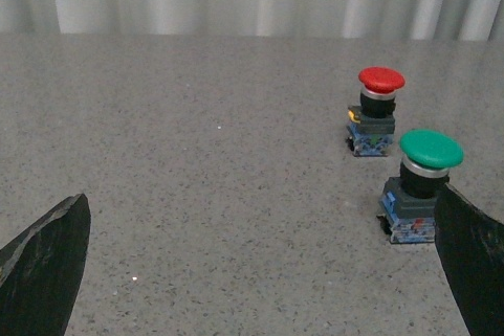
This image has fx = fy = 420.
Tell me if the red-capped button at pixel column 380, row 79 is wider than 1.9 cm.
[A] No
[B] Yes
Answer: [B]
